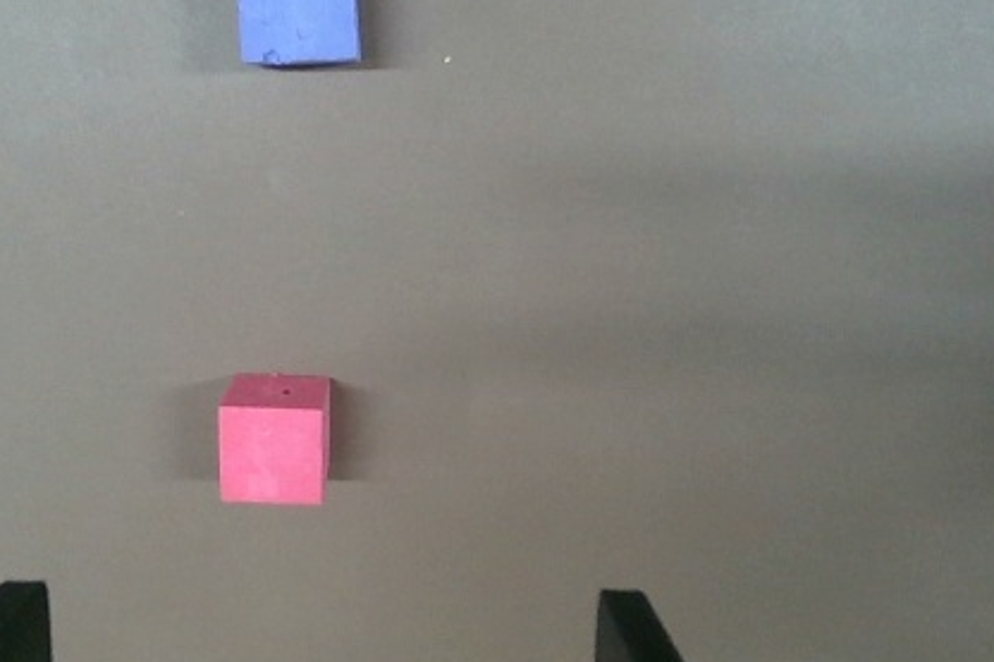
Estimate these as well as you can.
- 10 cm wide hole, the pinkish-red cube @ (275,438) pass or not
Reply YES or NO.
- YES
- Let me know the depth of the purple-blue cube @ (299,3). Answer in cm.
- Roughly 48.1 cm from the viewpoint.
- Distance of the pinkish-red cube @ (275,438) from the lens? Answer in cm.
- Looks like 53.3 cm.
